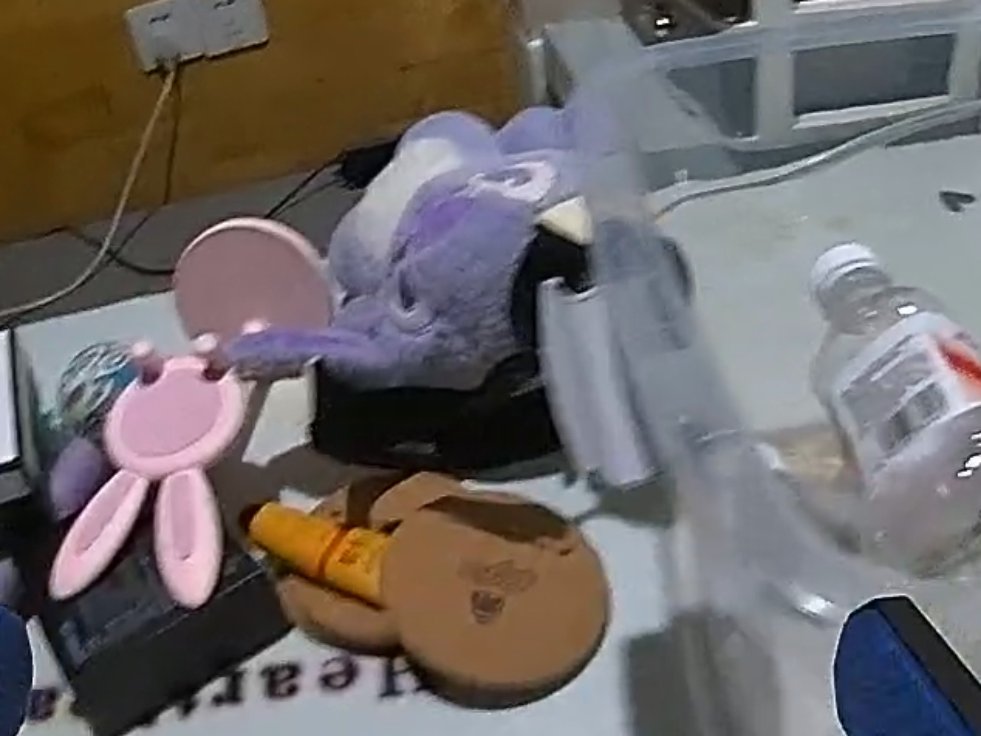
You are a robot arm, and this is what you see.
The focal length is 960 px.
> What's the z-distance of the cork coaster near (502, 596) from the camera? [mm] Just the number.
382
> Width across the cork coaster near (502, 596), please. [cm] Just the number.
9.2
